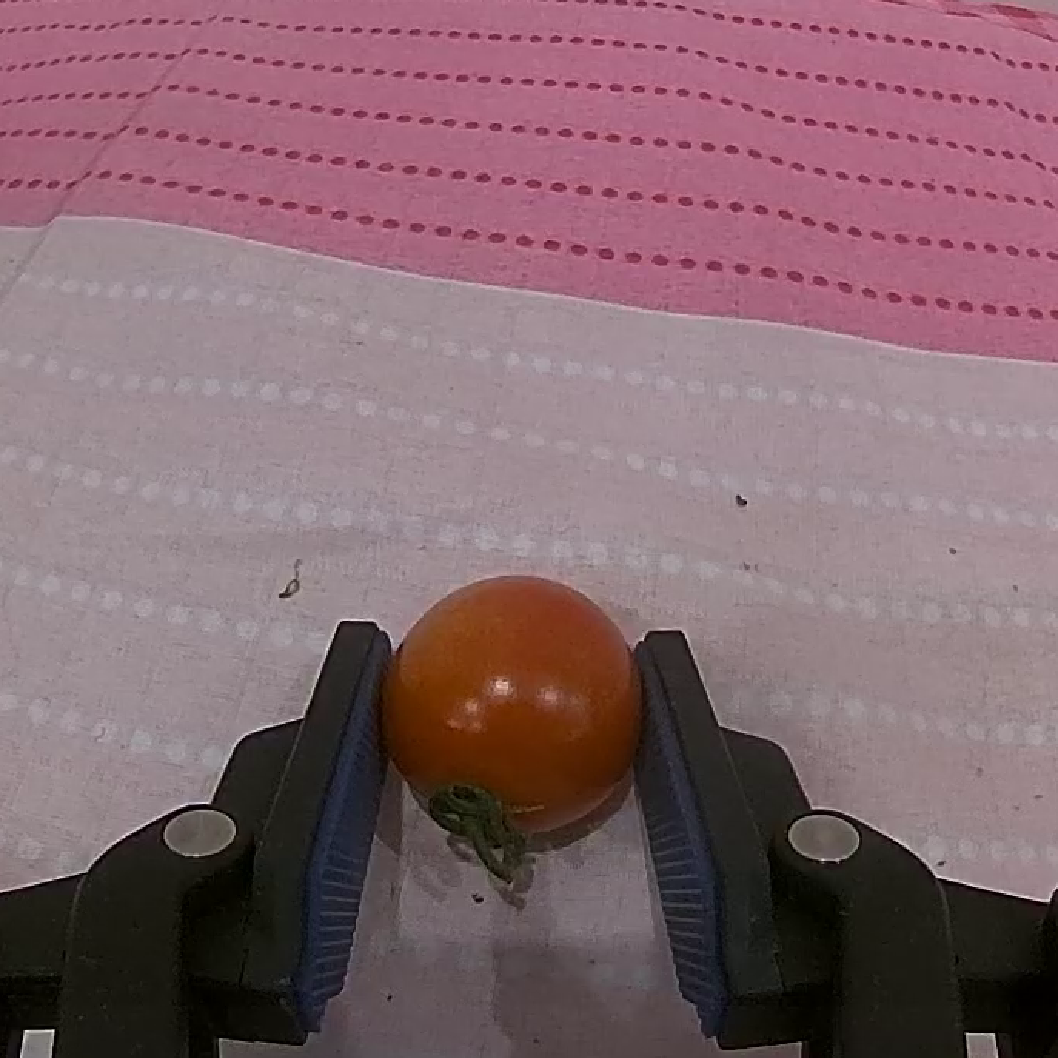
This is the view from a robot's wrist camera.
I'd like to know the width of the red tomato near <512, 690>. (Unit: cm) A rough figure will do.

3

